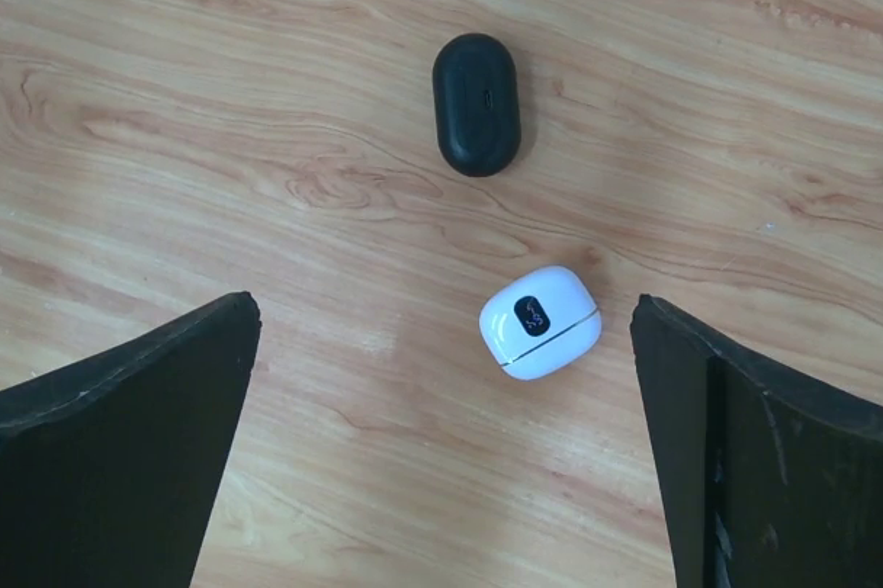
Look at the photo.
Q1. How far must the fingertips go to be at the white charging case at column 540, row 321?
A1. approx 14.5 centimeters

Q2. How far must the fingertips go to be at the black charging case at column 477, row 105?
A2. approx 15.9 centimeters

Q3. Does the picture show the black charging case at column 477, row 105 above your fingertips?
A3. yes

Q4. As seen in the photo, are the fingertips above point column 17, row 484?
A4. yes

